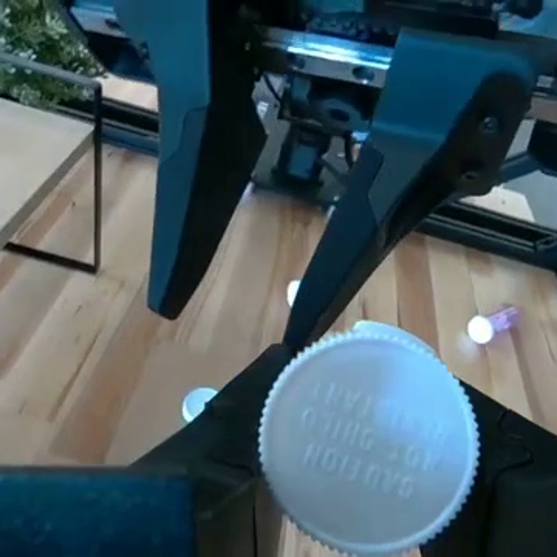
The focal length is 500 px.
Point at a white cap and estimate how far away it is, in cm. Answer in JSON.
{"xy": [369, 446], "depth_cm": 6.3}
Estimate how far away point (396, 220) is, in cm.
13.7
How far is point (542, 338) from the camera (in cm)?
56.3
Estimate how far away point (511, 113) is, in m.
0.132
